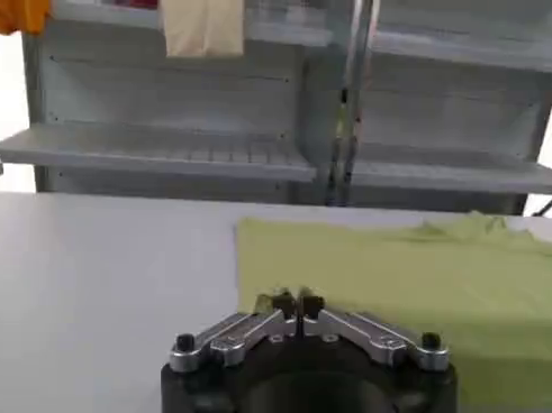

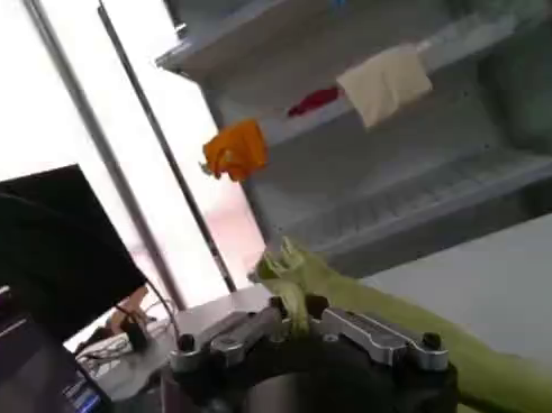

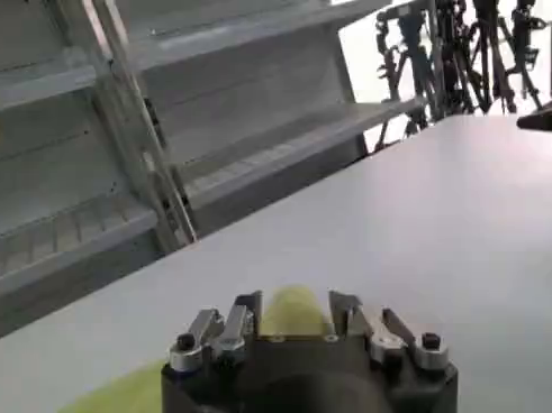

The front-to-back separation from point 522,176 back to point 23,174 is 650 mm.
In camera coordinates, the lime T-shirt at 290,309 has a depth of 314 mm.
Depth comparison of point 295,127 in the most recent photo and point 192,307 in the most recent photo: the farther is point 295,127 in the most recent photo.
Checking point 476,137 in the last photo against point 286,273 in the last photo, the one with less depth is point 286,273 in the last photo.
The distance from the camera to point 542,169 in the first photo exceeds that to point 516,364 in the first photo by 1081 mm.
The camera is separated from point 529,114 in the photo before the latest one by 1014 mm.
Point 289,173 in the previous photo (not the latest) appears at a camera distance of 1435 mm.
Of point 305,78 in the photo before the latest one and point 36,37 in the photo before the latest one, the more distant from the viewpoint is point 36,37 in the photo before the latest one.
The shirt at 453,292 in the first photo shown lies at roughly 398 mm from the camera.
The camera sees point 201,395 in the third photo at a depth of 118 mm.
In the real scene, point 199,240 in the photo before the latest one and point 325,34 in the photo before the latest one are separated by 1086 mm, point to point.
